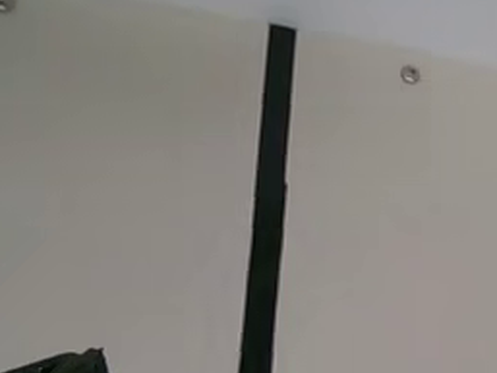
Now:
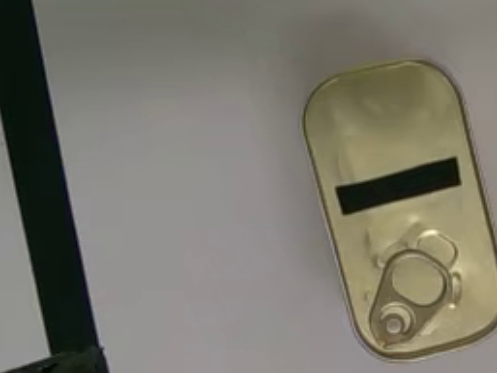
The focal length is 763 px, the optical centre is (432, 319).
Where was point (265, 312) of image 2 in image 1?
out of view
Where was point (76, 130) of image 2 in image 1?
out of view
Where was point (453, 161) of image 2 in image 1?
out of view
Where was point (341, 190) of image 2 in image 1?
out of view
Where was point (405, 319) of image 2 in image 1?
out of view
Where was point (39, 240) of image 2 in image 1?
out of view
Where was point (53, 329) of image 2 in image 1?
out of view
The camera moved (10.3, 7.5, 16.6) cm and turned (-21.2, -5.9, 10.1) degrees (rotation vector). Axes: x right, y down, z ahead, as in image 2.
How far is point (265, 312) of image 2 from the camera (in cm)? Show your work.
In image 1: out of view, so can't triangulate
Depth ≈ 30.1 cm
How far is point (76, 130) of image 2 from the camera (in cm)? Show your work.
In image 1: out of view, so can't triangulate
Depth ≈ 28.5 cm
